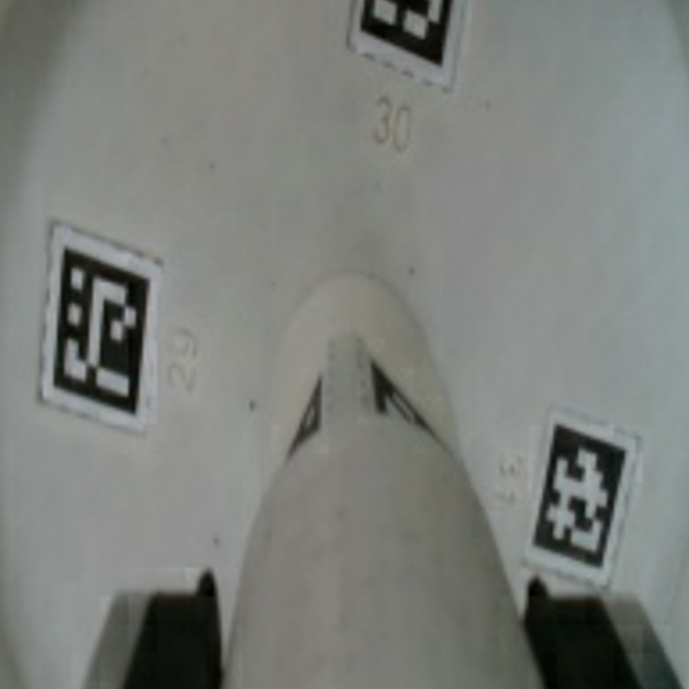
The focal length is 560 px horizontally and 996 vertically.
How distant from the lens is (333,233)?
0.447 feet

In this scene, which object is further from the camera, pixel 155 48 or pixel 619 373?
pixel 619 373

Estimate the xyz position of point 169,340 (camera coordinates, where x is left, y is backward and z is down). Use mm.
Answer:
(42, -136, 0)

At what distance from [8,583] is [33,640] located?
11 millimetres

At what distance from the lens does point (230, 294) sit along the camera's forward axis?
13.6cm

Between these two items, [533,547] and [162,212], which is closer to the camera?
[162,212]

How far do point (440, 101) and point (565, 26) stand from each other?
0.101 feet

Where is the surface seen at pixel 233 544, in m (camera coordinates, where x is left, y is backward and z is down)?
(0.029, -0.145, 0.029)

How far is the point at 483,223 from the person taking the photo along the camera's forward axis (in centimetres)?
13.9

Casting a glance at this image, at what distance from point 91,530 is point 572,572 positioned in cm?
12.7

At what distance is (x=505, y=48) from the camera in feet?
0.439

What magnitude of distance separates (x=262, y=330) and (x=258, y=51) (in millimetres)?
37

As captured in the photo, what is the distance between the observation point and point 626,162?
14.0 cm

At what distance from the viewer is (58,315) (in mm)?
133

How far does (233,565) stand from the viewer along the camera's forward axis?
146mm

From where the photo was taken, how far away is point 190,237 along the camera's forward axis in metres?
0.133

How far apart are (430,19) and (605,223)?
0.053 metres

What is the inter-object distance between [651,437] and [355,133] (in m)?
0.091

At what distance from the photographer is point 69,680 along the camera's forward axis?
0.147m

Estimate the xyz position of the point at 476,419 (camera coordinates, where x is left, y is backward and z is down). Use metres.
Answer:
(-0.034, -0.146, 0.011)
